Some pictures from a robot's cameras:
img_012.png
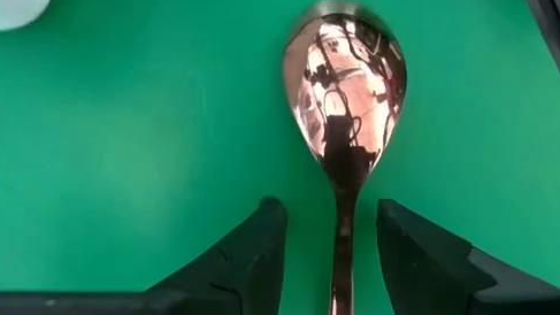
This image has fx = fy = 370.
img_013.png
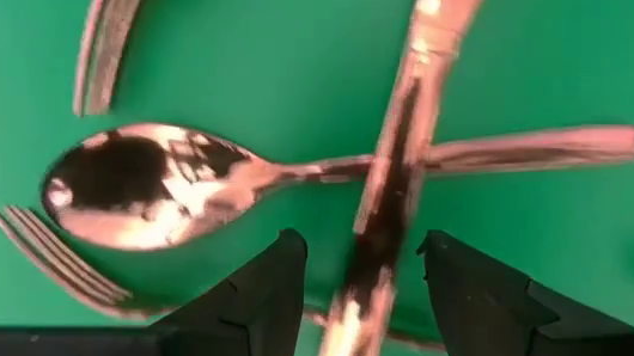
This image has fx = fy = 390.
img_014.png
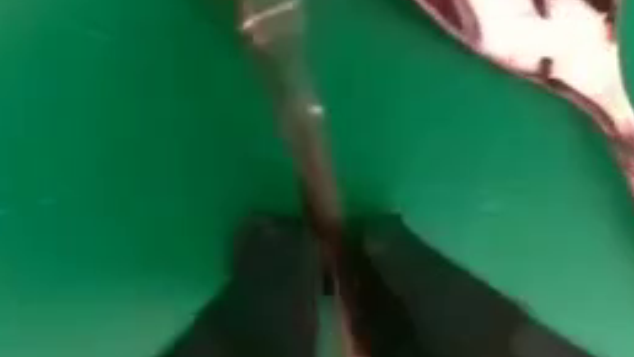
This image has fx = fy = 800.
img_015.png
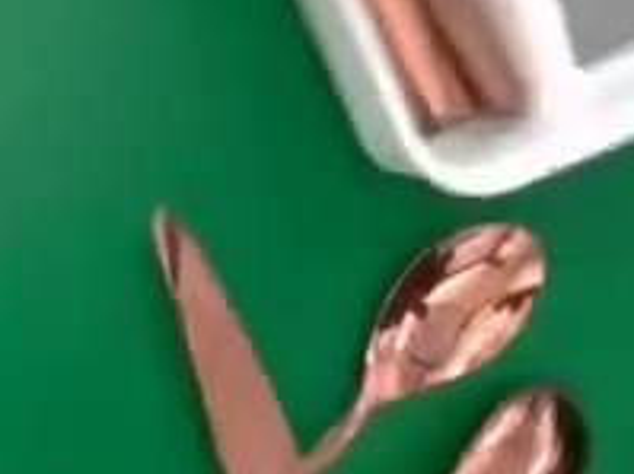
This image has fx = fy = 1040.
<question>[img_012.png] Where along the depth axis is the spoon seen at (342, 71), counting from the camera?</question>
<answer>10.2 cm</answer>
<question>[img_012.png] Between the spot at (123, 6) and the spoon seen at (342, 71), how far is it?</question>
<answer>6.6 cm</answer>
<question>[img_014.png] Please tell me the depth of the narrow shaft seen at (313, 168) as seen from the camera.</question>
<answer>8.6 cm</answer>
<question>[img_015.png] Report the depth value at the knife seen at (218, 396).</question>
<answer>27.6 cm</answer>
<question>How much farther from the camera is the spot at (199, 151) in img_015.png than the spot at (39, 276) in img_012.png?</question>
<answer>17.8 cm</answer>
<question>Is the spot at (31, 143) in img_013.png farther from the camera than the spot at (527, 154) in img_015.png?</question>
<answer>nope</answer>
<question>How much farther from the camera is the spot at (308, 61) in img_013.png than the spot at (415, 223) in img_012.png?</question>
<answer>2.5 cm</answer>
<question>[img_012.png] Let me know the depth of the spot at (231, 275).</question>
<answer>6.3 cm</answer>
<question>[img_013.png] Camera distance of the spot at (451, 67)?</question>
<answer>10.5 cm</answer>
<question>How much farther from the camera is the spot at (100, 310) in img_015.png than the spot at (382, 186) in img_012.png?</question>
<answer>15.7 cm</answer>
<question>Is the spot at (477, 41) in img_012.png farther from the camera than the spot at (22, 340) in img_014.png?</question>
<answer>yep</answer>
